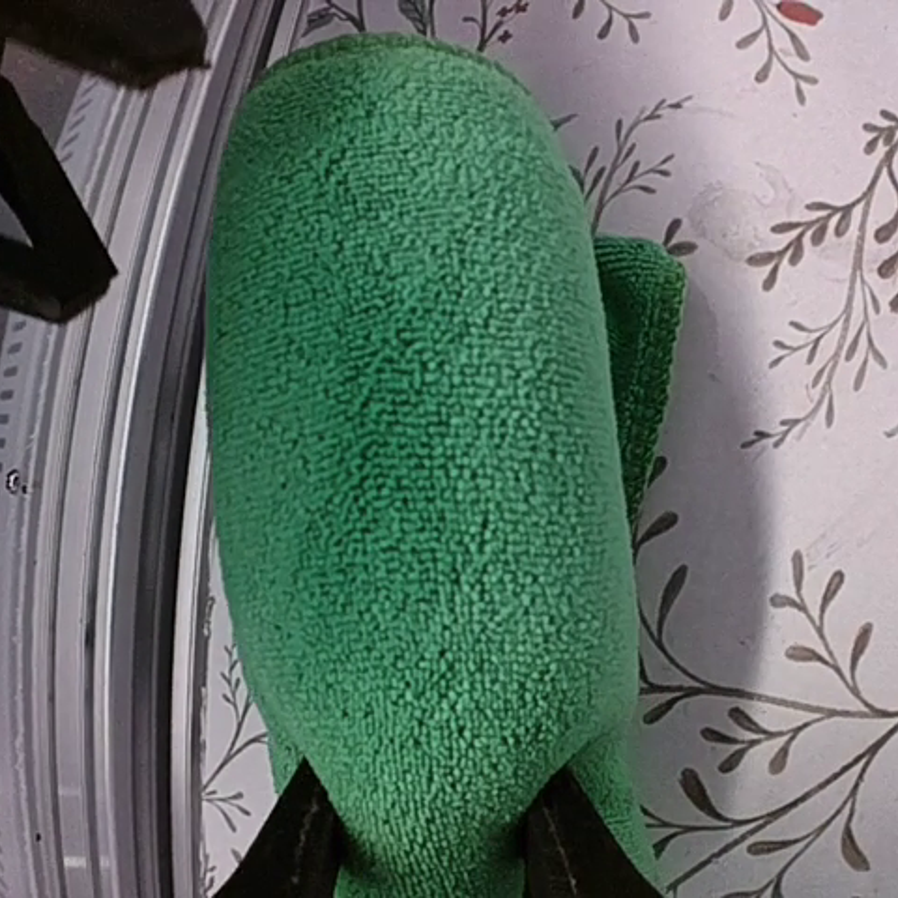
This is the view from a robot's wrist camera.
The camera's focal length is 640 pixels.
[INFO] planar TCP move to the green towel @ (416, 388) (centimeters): 0.2 left and 6.3 up
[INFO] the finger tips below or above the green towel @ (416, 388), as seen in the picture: below
